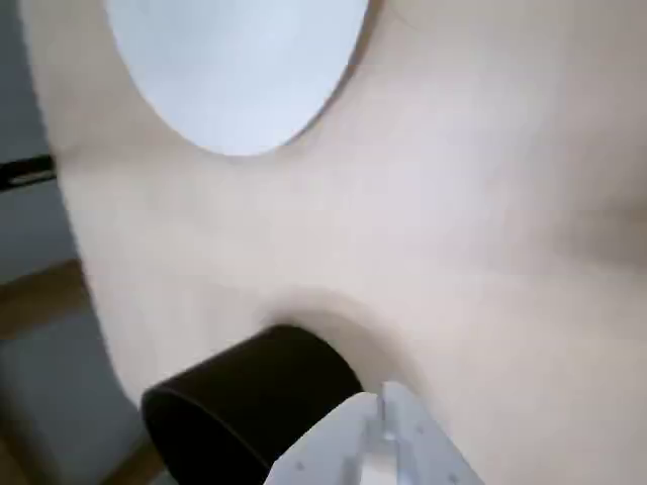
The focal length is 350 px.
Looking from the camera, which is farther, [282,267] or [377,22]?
[282,267]

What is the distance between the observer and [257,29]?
6.58 inches

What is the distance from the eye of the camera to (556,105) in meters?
0.12

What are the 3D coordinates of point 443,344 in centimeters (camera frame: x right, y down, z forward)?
(7.8, 4.1, 18.5)

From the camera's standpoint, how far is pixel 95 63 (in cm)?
25.4

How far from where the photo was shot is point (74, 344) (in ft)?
2.38

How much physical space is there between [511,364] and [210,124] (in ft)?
0.67

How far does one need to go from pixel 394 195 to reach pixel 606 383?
12.5 centimetres

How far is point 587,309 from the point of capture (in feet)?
0.48

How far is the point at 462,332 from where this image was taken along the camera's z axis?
0.578 ft

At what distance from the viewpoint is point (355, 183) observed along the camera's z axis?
0.565 feet

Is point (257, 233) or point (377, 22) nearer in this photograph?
point (377, 22)

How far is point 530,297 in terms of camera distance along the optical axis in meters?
0.15

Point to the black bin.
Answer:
[253,390]

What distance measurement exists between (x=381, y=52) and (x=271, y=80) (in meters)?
0.05

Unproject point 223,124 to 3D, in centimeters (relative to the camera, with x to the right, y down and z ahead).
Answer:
(-4.0, -7.9, 19.7)

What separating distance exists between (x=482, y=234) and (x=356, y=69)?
0.297 ft
